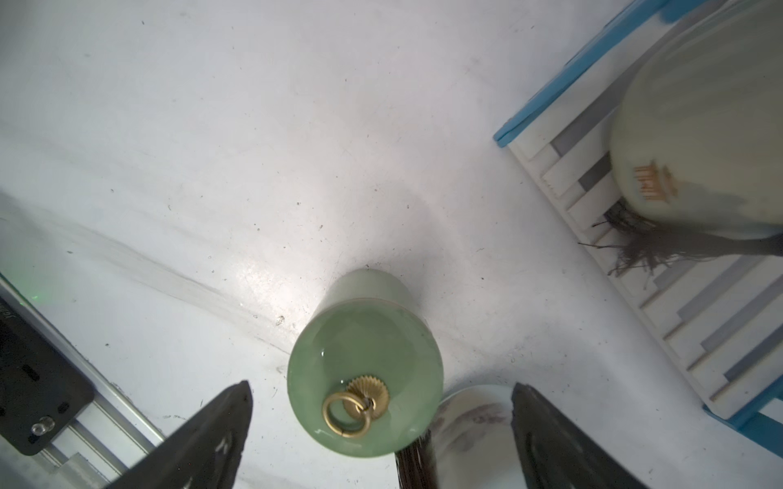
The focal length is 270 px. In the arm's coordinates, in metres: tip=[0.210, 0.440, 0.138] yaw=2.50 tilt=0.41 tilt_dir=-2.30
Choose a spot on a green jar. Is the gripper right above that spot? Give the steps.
Green jar: pixel (365, 337)
Spot straight below the gripper: (381, 360)
Error right in the image ≈ -0.007 m
Error up in the image ≈ 0.010 m
Image right, in the arm's axes = (cos(yaw), sin(yaw)) = (cos(2.50), sin(2.50)) = (-0.801, 0.598)
Image up, in the arm's axes = (-sin(yaw), cos(yaw)) = (-0.598, -0.801)
Move = error right × image right + error up × image up = -0.007 × (-0.801, 0.598) + 0.010 × (-0.598, -0.801) = (0.000, -0.012) m
Target = tip + move = (0.210, 0.440) + (0.000, -0.012) = (0.210, 0.428) m
Distance to move = √(0.000² + (-0.012)²) = 0.012 m
Lined up (within 0.02 m)? 0.012 < 0.02, so yes
